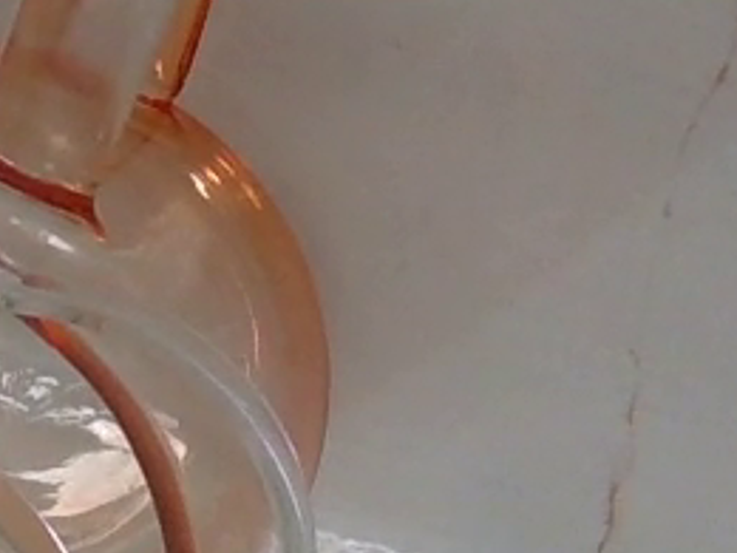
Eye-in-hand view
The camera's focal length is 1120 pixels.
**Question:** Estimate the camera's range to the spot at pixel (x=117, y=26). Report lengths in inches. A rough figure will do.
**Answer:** 4 in

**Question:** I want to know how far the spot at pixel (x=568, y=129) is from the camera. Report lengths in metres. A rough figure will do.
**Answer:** 0.19 m

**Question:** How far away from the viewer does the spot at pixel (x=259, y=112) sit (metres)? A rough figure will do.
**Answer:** 0.18 m

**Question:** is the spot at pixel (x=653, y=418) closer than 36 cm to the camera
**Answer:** yes

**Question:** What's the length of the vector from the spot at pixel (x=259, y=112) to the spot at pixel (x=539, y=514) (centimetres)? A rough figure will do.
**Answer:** 8 cm

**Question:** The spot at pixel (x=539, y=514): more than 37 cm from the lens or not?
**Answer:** no

